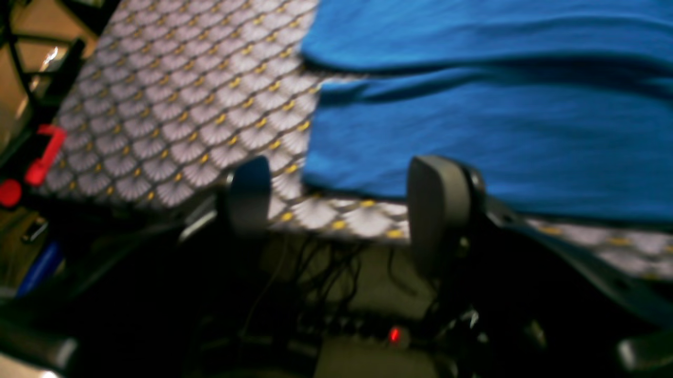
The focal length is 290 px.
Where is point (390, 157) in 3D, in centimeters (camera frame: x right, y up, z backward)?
(3.7, 2.7, -22.1)

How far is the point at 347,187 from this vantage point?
0.709ft

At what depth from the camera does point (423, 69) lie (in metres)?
0.25

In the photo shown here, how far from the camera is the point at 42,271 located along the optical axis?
0.27m

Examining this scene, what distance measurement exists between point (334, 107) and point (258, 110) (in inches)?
2.71

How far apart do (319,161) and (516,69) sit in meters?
0.18

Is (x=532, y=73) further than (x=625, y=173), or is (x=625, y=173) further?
(x=532, y=73)

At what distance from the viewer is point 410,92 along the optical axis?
239 millimetres

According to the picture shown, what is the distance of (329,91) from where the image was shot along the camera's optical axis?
251mm

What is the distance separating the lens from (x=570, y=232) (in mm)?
184

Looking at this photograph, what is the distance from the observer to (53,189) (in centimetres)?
25.2

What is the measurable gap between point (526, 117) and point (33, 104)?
1330 millimetres

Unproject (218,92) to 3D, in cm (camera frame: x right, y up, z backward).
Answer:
(-11.6, 9.4, -26.9)

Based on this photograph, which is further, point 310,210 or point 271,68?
point 271,68

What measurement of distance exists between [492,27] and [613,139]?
0.436 feet

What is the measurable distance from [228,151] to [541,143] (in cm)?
24.5

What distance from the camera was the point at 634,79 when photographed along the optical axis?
0.21 metres

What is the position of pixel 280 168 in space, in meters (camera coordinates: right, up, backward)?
(-0.050, 0.019, -0.232)

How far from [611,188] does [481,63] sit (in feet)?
0.43

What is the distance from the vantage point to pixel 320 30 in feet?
0.91

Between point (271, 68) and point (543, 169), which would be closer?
point (543, 169)
